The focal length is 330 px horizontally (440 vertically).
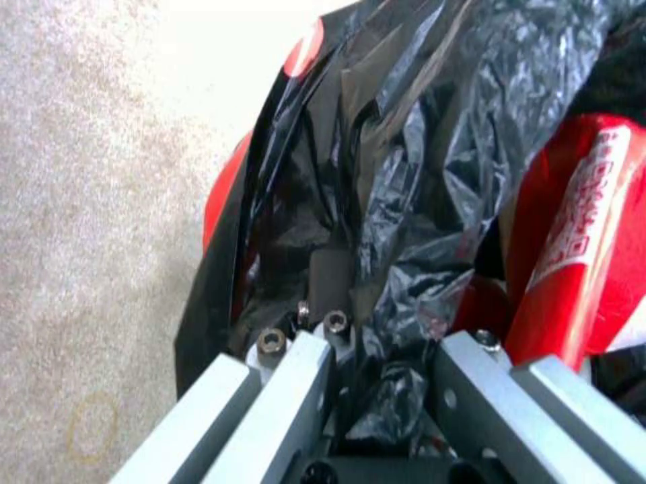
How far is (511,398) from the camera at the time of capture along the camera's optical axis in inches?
2.78

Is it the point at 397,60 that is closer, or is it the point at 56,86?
the point at 397,60

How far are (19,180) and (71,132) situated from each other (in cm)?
6.3

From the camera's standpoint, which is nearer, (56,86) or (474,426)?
(474,426)

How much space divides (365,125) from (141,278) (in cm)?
34.7

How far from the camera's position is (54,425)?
29.7 centimetres

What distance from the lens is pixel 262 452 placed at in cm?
6.2

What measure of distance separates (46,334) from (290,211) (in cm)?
31.2

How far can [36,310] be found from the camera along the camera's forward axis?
0.31m

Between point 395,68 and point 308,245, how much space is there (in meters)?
0.06

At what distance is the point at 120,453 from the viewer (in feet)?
1.06

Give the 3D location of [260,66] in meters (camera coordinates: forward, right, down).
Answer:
(0.554, -0.105, -0.222)

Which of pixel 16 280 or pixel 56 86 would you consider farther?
pixel 56 86

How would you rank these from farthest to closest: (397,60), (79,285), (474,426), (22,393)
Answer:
(79,285)
(22,393)
(397,60)
(474,426)

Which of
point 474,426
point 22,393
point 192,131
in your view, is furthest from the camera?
point 192,131

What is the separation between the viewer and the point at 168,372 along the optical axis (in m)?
0.37

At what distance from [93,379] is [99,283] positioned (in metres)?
0.07

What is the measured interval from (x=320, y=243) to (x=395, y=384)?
51 mm

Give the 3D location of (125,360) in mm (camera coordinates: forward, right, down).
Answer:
(343, -207, 94)

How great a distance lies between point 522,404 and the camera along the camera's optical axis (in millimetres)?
69

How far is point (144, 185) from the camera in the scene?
39.4cm

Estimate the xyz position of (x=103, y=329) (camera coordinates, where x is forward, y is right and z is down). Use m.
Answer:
(0.337, -0.227, 0.068)

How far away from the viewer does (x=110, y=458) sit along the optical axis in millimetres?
318
